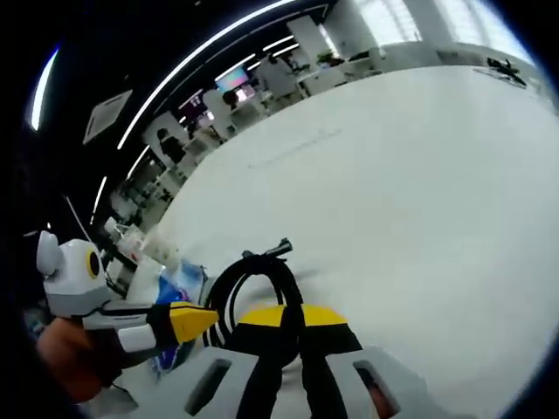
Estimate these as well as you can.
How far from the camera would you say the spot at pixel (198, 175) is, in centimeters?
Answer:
77.3 cm
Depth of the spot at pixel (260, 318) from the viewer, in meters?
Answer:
0.084 m
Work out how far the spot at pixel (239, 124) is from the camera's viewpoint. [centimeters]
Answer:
231.5 cm
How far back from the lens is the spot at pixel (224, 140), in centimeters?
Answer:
282.8 cm
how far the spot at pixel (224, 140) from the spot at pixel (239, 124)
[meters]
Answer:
0.656 m
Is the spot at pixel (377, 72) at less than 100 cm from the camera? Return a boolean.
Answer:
false
